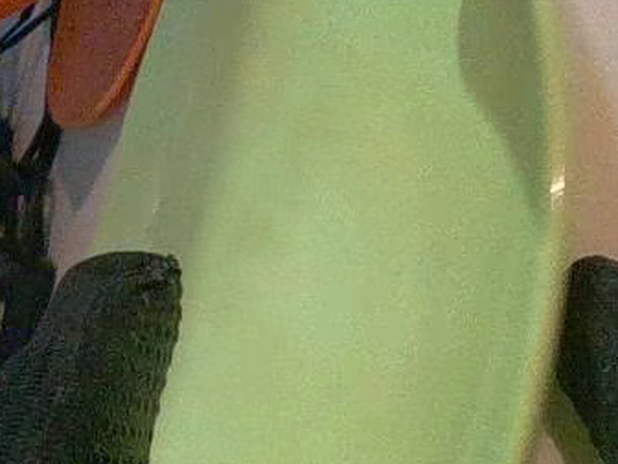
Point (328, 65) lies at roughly 18 cm from the camera.
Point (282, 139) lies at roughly 20 cm from the camera.
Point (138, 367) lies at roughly 9 cm from the camera.
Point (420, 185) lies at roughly 14 cm from the camera.
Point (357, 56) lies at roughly 17 cm from the camera.
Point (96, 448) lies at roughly 7 cm from the camera.
